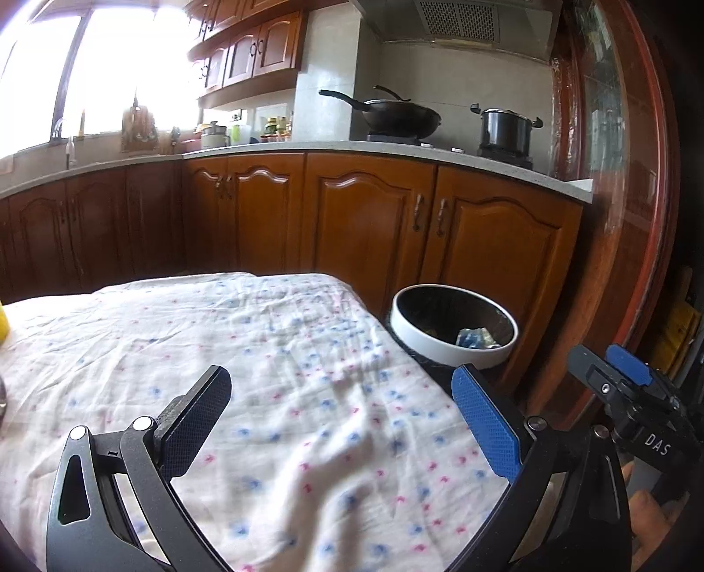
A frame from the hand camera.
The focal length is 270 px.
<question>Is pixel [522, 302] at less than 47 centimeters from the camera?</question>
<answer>No</answer>
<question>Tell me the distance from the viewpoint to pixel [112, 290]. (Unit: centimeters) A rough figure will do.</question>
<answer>50</answer>
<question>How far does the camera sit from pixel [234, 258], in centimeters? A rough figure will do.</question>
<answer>125</answer>
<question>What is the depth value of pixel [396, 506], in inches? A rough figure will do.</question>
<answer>6</answer>
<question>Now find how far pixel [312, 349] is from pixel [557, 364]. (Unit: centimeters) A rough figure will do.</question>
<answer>78</answer>
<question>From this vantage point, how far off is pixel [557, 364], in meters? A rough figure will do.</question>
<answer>0.61</answer>
